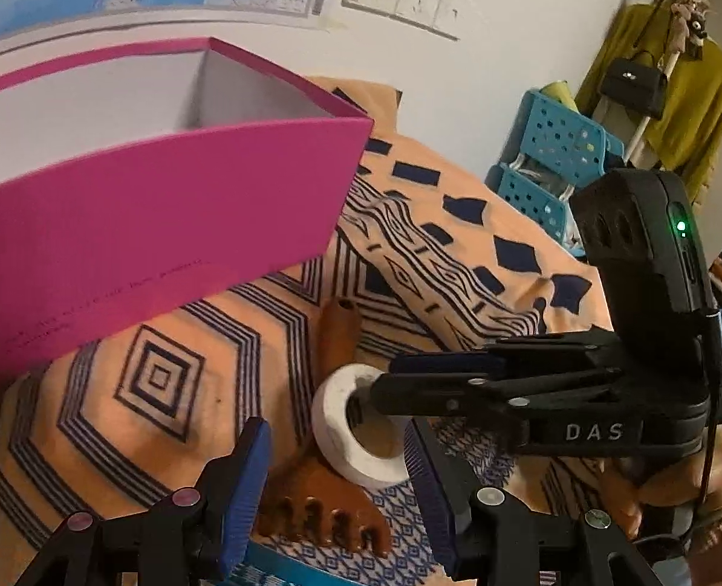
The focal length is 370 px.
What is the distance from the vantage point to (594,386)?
0.11 m

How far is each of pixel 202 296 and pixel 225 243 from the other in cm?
3.9

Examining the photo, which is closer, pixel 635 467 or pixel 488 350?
pixel 635 467

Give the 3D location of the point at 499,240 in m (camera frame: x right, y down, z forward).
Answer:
(0.143, -0.056, 0.366)

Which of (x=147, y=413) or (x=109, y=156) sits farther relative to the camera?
(x=147, y=413)

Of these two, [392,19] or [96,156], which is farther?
[392,19]

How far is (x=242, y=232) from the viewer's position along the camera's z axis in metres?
0.19

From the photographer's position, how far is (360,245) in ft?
0.93

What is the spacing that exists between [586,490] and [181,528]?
8.92 inches

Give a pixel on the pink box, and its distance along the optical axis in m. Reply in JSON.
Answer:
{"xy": [94, 243], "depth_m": 0.127}

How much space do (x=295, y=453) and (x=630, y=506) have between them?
16.7 cm

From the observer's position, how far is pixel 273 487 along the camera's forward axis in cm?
13.5

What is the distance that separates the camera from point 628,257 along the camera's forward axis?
0.12 meters

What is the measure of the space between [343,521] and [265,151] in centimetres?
16.8

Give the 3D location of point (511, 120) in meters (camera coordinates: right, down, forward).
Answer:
(0.369, -0.428, 0.791)

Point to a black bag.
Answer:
[664,81]

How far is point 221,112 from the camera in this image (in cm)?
30.9

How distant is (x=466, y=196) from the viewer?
0.42 meters

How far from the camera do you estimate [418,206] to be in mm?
356
